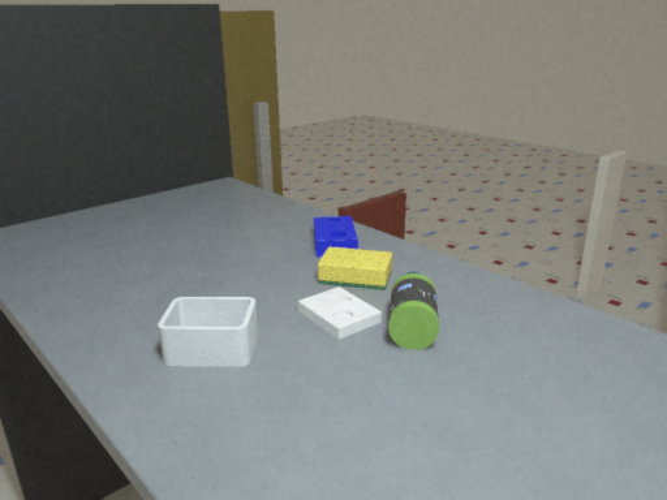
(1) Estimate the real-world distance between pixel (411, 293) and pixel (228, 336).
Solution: About 24 centimeters
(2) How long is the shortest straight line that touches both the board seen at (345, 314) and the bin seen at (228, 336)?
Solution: About 8 centimeters
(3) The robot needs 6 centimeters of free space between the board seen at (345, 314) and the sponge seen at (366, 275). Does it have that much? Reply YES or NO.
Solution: NO
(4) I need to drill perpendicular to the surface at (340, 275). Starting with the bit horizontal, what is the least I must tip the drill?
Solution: About 1 degree
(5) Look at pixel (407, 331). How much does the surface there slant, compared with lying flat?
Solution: About 90 degrees
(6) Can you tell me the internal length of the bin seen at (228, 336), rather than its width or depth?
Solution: About 10 centimeters
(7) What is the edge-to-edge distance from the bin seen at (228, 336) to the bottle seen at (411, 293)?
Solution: About 17 centimeters
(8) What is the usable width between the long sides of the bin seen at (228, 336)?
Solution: About 7 centimeters
